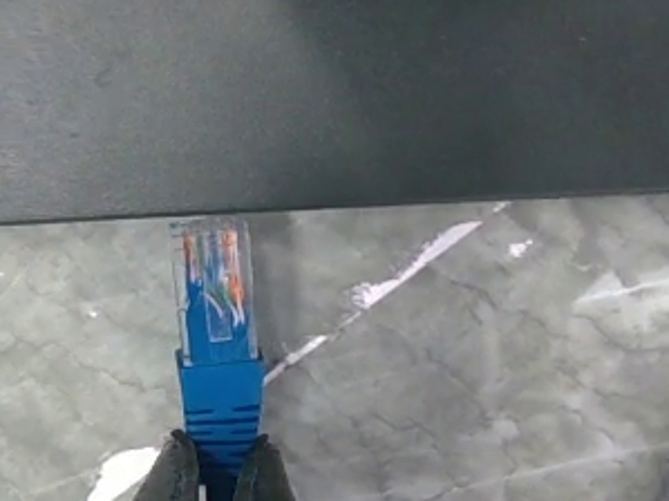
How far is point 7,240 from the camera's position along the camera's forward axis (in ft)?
0.475

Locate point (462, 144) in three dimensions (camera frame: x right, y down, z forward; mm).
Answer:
(16, -13, 117)

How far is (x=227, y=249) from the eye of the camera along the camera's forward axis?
5.10 inches

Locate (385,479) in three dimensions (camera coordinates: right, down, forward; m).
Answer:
(0.009, 0.041, 0.155)

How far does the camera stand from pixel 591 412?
0.153 m

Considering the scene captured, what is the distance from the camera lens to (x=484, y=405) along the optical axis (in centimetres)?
15.3

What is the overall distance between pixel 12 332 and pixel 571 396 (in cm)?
9.7

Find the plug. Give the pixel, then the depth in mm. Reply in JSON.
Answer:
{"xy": [211, 305], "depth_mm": 131}

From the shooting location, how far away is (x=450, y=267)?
0.484ft

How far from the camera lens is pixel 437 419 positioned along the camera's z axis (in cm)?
15.3

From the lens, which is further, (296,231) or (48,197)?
(296,231)

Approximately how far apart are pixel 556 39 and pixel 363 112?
0.025 metres

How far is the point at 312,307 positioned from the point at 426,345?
2.0cm

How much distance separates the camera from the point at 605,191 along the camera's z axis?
120 mm

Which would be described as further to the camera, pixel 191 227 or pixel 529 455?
pixel 529 455

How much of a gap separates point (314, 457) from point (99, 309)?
4.6 centimetres

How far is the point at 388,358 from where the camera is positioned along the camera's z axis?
151 mm
